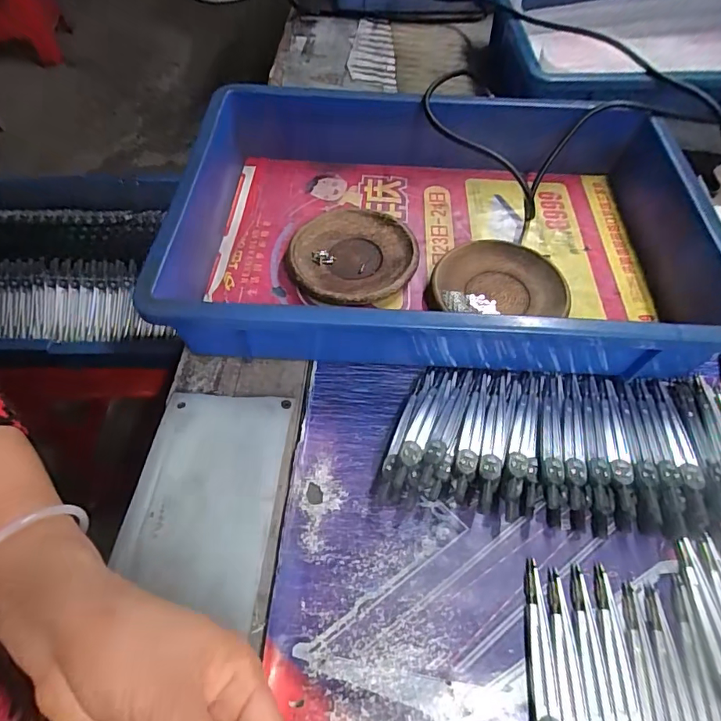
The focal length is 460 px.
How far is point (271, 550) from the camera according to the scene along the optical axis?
303mm

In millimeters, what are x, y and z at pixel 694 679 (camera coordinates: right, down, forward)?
(190, 182, 262)

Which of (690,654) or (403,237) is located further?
(403,237)

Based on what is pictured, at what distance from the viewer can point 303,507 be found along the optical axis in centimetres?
31.2

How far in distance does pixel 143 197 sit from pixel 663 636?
2.354 feet

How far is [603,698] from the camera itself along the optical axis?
25.5cm

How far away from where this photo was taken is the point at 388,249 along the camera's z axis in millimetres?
427

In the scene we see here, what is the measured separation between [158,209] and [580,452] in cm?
60.7

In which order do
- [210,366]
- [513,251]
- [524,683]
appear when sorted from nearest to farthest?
[524,683]
[210,366]
[513,251]

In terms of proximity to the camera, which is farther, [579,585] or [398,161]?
[398,161]

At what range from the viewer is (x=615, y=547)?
305 millimetres

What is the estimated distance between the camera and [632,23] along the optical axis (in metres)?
0.637

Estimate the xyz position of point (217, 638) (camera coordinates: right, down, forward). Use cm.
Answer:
(-6.9, 13.4, 22.2)

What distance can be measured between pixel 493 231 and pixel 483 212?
0.030 meters

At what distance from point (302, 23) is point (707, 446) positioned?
2.387ft

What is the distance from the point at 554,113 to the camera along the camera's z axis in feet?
1.517

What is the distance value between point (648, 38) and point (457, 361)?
0.630 meters

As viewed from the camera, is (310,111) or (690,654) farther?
(310,111)

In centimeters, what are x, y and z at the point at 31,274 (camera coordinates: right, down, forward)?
(-37.9, -10.0, 52.9)

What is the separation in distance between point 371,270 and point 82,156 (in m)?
1.560

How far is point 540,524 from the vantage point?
31.3cm

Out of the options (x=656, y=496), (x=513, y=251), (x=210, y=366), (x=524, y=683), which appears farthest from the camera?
(x=513, y=251)

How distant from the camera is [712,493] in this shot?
302 mm
